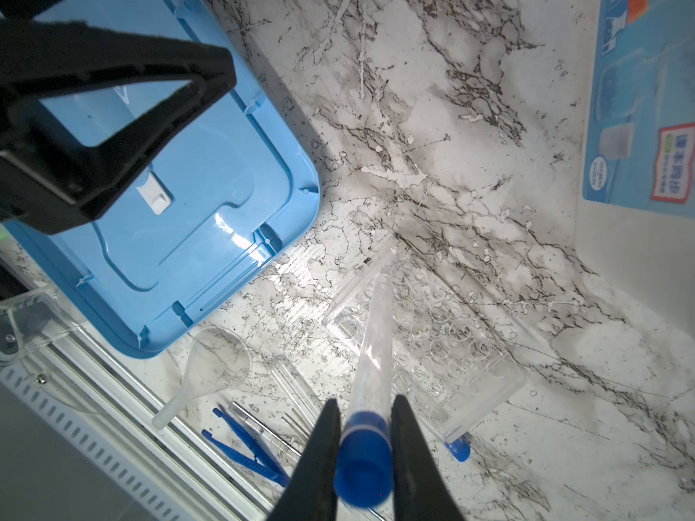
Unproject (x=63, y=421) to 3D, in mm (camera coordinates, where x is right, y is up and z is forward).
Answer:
(-306, -162, 335)

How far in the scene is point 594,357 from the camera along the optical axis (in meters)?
0.224

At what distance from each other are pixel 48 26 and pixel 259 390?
0.882ft

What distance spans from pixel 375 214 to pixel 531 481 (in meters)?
0.267

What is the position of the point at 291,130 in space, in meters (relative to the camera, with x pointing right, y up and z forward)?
(-0.039, 0.086, 0.205)

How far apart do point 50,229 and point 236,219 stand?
128 millimetres

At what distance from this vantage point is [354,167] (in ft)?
0.711

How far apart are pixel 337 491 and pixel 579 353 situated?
24.1cm

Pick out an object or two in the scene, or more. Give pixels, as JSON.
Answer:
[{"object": "clear rack", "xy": [451, 352]}, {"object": "clear blue-capped tube", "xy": [375, 343]}]

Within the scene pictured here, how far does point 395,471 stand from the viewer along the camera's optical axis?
0.074 m

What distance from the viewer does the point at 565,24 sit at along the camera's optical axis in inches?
6.79

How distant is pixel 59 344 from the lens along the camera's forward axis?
1.016 feet

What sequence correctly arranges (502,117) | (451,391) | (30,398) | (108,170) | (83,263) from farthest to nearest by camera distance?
(30,398), (83,263), (451,391), (502,117), (108,170)

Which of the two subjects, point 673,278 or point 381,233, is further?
point 381,233

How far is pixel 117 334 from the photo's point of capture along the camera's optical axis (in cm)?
27.9

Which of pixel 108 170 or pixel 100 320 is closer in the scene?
pixel 108 170

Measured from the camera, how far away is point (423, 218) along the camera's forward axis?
0.218 meters

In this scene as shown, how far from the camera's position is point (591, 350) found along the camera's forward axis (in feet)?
0.731
